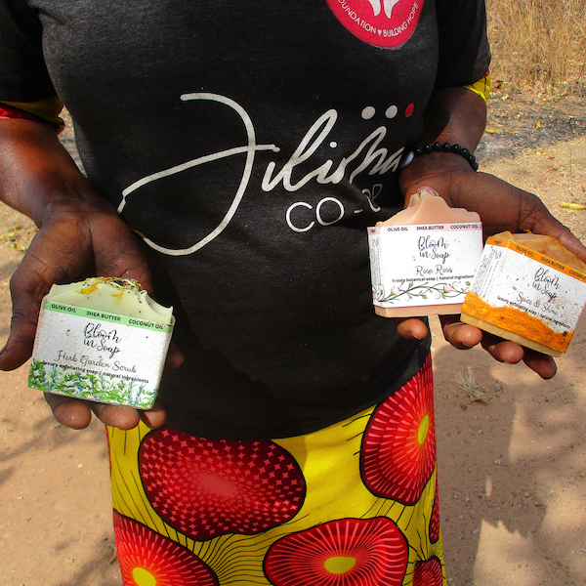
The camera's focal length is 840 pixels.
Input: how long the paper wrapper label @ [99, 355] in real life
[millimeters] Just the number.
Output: 93
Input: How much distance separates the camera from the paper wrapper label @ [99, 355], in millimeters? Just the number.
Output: 601
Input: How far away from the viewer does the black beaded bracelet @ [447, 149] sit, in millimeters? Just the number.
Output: 687
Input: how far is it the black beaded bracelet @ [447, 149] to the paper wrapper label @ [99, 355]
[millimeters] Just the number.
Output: 323
